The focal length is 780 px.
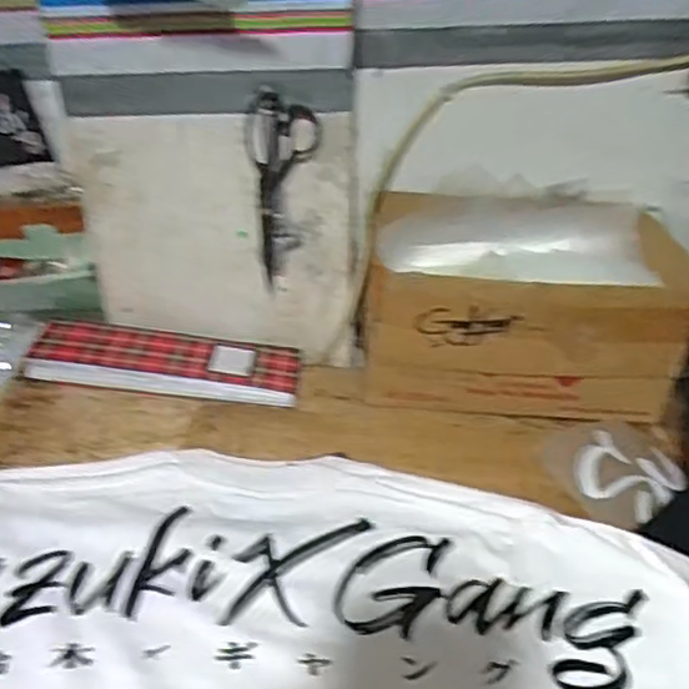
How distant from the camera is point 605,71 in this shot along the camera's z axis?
0.99 metres

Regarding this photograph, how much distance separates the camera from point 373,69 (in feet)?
3.19

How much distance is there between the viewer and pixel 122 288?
96.6cm

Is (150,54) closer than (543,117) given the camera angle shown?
Yes

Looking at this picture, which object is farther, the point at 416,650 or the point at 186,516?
the point at 186,516

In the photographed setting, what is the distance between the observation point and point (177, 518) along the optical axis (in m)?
0.73

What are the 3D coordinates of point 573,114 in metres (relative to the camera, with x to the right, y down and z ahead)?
(0.294, -0.296, 1.018)

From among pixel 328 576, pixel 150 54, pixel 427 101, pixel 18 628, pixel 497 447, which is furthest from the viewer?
pixel 427 101

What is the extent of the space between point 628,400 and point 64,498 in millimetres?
640

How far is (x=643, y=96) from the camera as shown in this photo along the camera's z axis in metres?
1.01

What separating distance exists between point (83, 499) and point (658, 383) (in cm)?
66.0

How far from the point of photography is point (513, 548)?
0.75m

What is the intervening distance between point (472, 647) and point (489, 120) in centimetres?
66.1

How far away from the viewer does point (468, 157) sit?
1.04 metres

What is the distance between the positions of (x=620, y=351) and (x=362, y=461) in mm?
319

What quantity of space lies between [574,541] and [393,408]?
10.83 inches

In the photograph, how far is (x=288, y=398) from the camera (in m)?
0.93

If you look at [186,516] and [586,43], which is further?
[586,43]

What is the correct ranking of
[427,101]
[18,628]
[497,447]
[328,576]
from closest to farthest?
1. [18,628]
2. [328,576]
3. [497,447]
4. [427,101]

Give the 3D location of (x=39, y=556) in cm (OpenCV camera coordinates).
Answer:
(-27.5, 19.1, 69.2)

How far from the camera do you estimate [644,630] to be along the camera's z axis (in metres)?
0.68

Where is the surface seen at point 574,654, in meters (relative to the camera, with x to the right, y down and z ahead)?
(0.194, 0.262, 0.659)

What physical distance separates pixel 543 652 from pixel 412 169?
0.62m
